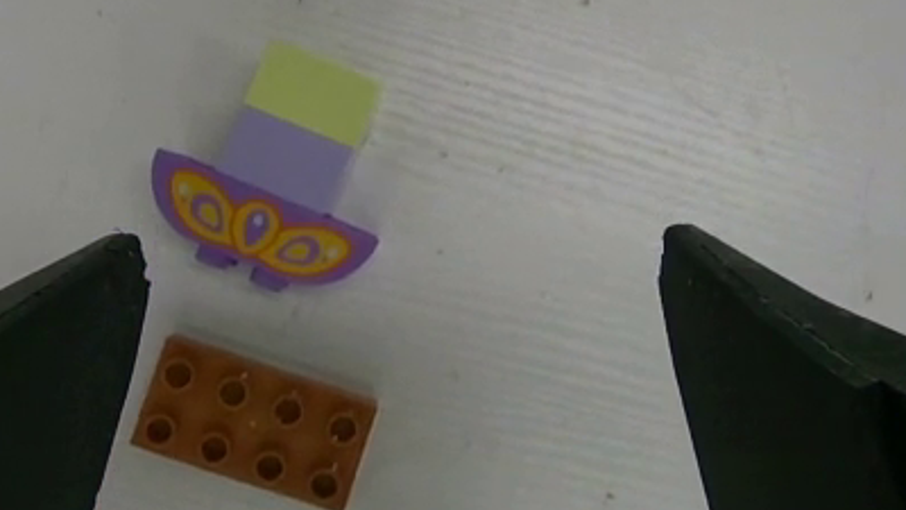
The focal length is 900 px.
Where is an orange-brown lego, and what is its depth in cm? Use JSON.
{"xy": [254, 422], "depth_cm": 24.9}
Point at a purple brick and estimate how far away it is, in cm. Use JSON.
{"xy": [270, 150], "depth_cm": 23.6}
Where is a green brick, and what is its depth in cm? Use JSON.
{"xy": [300, 87], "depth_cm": 23.8}
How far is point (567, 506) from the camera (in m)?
0.26
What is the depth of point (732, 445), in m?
0.11
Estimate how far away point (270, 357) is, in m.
0.26
